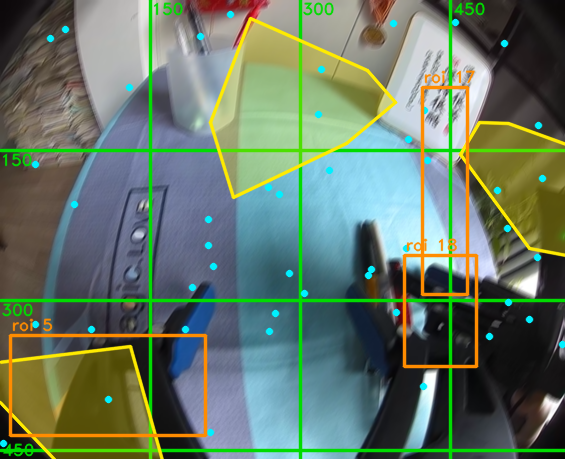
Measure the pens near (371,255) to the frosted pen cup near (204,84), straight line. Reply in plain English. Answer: Looks like 21.4 cm.
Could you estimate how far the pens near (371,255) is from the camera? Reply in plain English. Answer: Estimated at 17.6 cm.
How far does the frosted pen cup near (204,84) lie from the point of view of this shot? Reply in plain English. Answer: Looks like 15.5 cm.
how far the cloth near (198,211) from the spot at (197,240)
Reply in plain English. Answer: roughly 2.6 cm
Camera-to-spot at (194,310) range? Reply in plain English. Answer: That's 8.9 cm.
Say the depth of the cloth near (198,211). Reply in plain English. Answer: 16.7 cm, roughly.
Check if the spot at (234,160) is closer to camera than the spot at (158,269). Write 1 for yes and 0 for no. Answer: 0
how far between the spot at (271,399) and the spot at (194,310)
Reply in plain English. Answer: Straight line: 8.9 cm.
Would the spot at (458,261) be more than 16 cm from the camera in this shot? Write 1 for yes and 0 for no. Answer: 1
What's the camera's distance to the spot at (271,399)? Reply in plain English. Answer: Approximately 11.5 cm.
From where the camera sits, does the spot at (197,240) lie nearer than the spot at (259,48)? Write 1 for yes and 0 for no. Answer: 1
